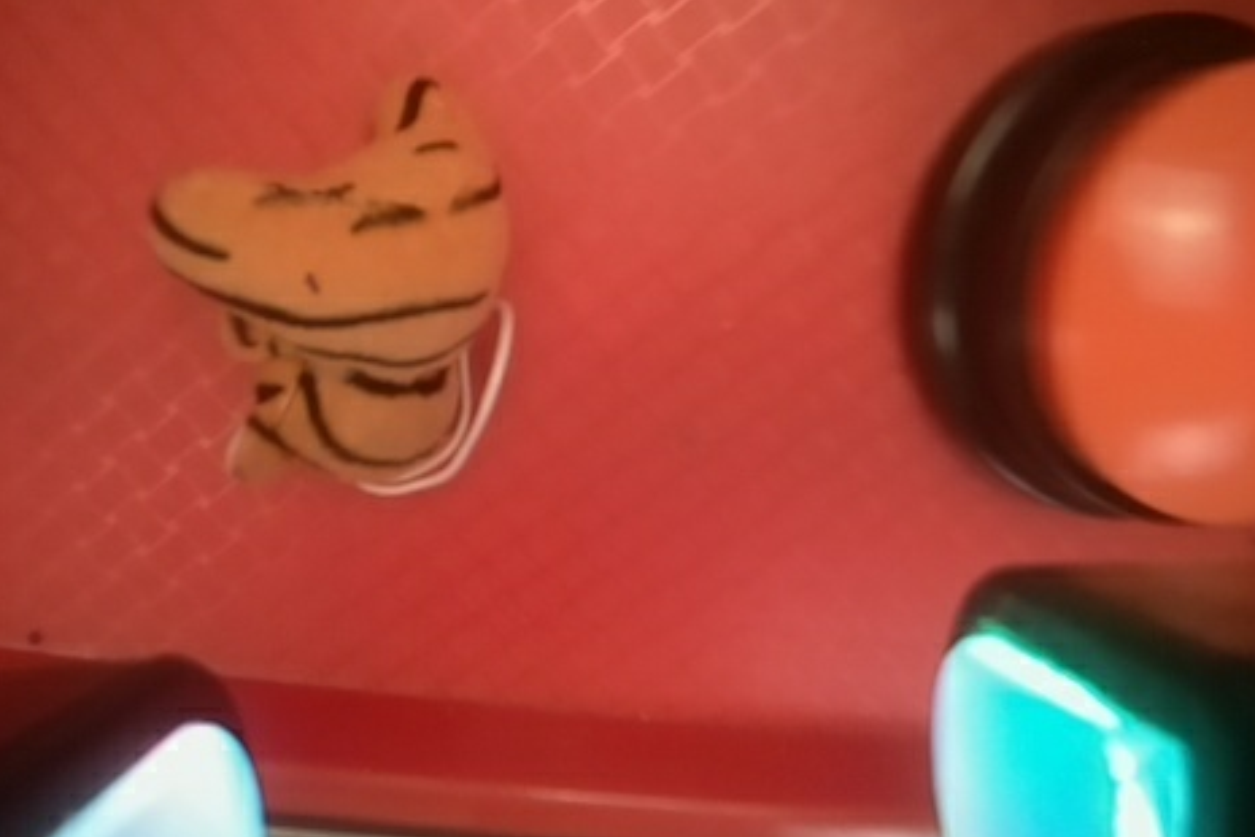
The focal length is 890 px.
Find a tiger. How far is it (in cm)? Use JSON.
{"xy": [341, 314], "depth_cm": 10.8}
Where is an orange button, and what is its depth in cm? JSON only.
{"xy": [1226, 290], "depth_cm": 12.0}
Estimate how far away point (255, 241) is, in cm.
10.4
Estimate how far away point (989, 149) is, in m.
0.136
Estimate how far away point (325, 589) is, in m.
0.160
